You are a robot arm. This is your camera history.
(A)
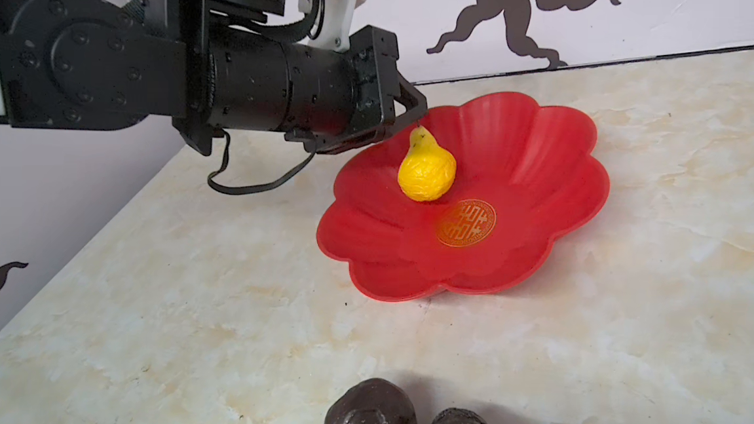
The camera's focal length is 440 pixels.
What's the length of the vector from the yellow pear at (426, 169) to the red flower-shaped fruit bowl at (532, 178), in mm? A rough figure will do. approx. 102 mm
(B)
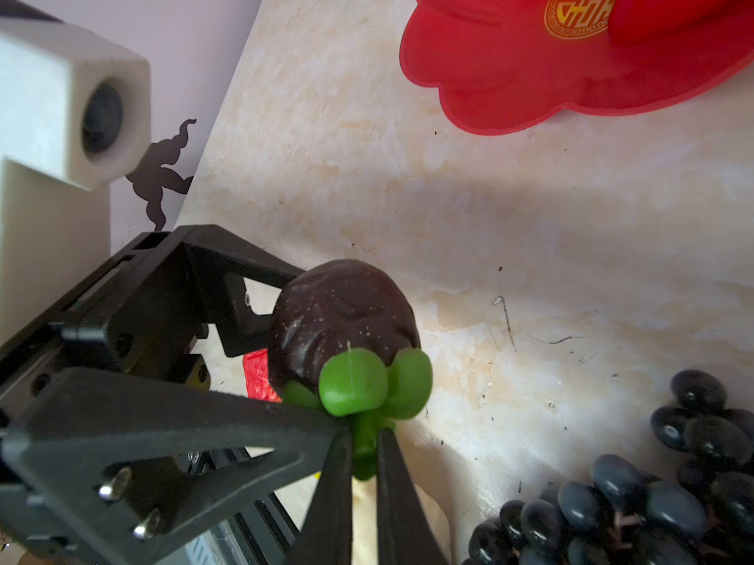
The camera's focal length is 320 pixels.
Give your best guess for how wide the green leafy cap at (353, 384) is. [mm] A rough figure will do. approx. 21 mm
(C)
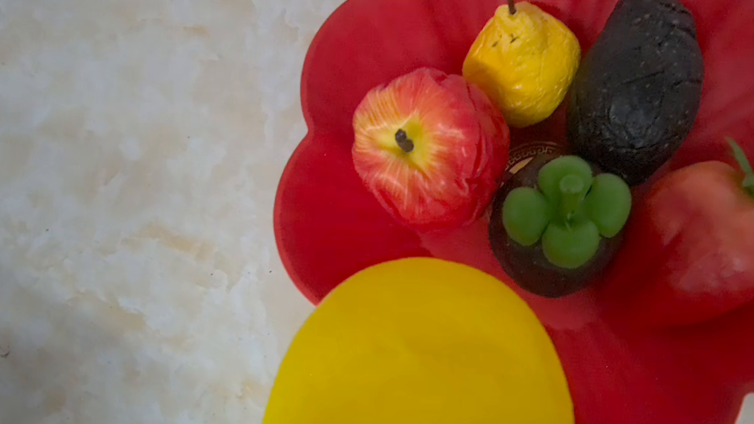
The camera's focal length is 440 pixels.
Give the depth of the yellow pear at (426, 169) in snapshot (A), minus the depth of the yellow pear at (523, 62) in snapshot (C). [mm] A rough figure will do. 216 mm
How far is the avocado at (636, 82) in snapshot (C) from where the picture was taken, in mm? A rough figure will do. approx. 189 mm
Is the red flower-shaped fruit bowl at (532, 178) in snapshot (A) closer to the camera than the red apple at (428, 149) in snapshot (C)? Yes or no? no
